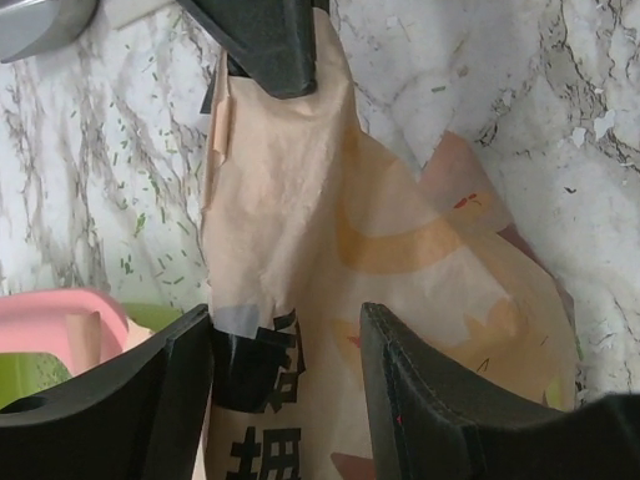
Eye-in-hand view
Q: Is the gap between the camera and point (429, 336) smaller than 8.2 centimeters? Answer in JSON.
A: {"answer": false}
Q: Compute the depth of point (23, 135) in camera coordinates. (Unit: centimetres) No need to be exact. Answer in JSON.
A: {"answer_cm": 52}
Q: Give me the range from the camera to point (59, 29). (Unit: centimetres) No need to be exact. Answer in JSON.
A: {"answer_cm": 42}
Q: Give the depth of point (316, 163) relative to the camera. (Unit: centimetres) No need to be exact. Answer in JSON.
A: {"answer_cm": 13}
